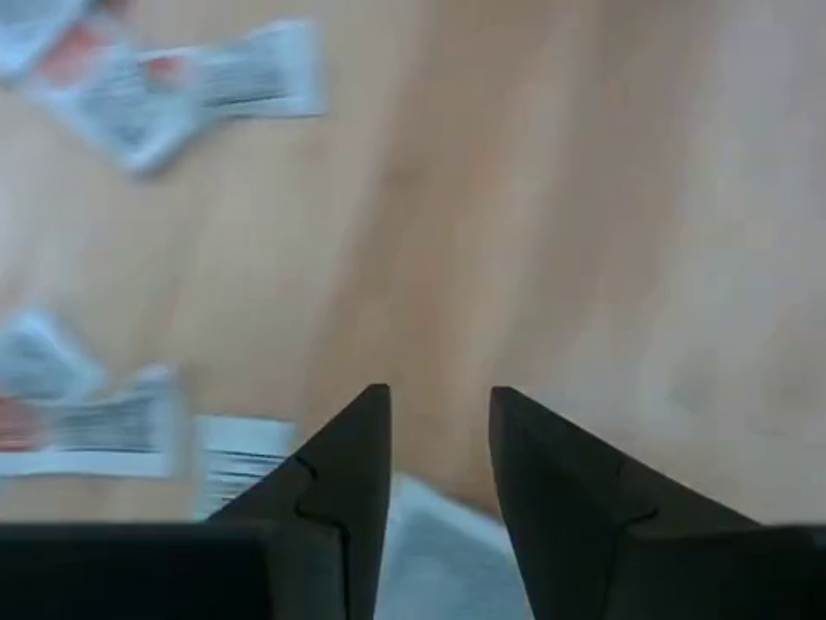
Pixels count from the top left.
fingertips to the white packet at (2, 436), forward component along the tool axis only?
33 millimetres

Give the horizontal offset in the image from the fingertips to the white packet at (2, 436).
114 millimetres left

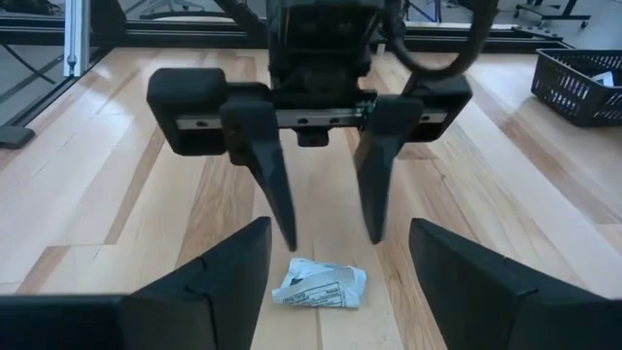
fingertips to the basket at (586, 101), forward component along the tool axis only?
244 millimetres

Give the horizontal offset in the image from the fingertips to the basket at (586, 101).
280 millimetres right

